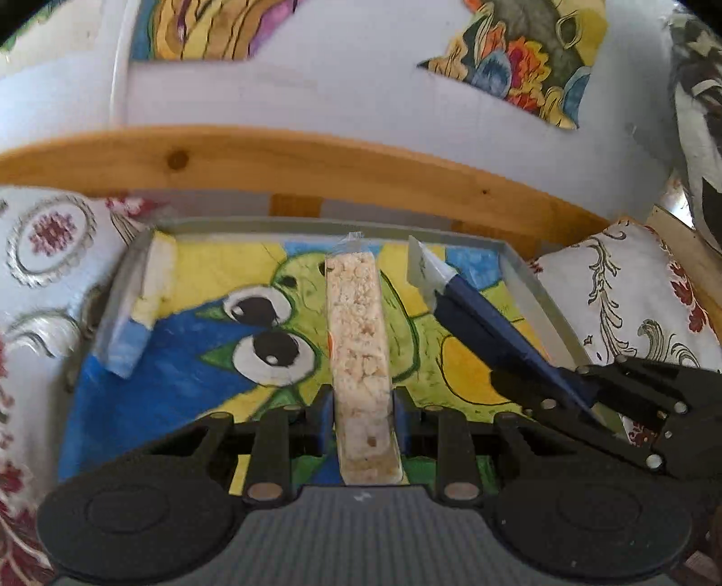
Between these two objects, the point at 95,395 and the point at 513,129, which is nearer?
the point at 95,395

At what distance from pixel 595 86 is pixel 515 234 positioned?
27.3 cm

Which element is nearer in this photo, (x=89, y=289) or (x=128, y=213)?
(x=89, y=289)

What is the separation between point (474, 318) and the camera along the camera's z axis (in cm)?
17.2

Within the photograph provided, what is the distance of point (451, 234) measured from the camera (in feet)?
1.037

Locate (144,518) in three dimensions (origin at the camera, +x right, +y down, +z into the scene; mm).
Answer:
(-41, 38, 44)

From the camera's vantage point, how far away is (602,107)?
31.5cm

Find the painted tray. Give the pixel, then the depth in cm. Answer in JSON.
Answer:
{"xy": [519, 271], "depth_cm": 31.3}

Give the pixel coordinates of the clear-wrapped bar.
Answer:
[359, 343]

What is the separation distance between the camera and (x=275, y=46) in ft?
0.756

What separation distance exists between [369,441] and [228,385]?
10.8 centimetres

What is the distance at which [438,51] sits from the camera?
0.260m

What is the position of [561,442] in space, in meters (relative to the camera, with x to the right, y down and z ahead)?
(0.052, 0.034, 0.072)

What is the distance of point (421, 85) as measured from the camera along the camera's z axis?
28.4 cm

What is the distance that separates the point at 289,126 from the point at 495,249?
0.246m

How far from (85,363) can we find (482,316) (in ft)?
0.724

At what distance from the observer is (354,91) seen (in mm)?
278

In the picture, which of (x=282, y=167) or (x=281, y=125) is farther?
(x=281, y=125)

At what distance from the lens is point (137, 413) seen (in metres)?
0.156
